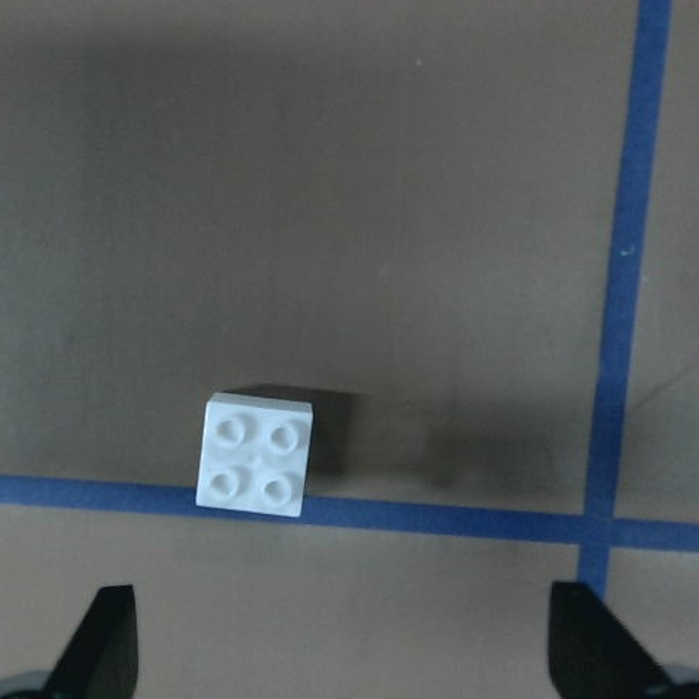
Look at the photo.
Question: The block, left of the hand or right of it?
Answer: left

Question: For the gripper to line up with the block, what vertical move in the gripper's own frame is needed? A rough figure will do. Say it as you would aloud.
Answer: up three centimetres

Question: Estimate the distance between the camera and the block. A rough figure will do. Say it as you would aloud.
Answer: twenty centimetres

